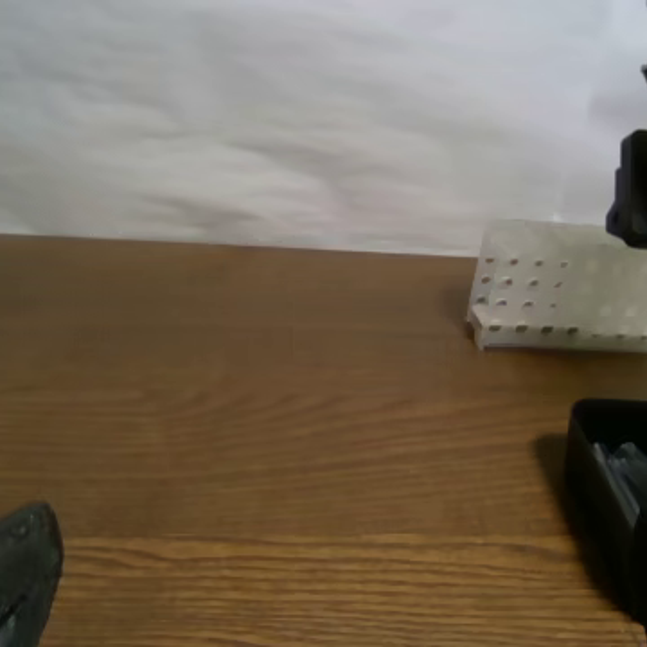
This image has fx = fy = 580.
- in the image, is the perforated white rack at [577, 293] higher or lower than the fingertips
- In the image, the perforated white rack at [577, 293] appears higher than the fingertips.
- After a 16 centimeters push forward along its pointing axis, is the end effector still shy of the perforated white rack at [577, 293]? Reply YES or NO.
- YES
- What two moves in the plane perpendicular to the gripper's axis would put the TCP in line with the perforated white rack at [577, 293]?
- Move the gripper 169 millimeters right and 114 millimeters down.
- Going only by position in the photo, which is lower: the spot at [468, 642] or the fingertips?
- In the photo, the spot at [468, 642] appears lower than the fingertips.
